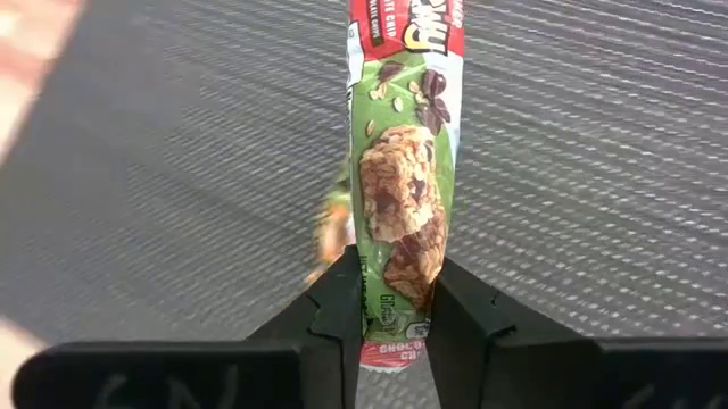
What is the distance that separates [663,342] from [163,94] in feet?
0.928

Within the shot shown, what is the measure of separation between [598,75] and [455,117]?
157 mm

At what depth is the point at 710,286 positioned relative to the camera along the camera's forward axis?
0.581 ft

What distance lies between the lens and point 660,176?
0.189 meters

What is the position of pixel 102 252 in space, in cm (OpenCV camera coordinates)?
(-16.7, 3.3, 23.7)

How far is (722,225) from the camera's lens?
0.180 m

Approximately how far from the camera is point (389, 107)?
0.303ft

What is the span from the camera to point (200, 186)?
23.3 cm

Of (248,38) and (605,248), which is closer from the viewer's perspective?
(605,248)

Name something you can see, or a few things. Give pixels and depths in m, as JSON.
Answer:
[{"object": "granola bar", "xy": [400, 193], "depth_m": 0.086}]

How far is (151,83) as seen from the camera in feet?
0.829

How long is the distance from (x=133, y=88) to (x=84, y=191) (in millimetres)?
78

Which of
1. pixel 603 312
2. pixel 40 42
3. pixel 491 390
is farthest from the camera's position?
pixel 40 42

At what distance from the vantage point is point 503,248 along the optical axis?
0.644 ft

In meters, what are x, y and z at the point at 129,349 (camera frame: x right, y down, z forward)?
(-0.022, 0.014, 0.035)

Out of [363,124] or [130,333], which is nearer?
[363,124]

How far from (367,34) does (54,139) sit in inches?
10.71

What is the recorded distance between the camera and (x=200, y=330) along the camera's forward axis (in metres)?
0.218
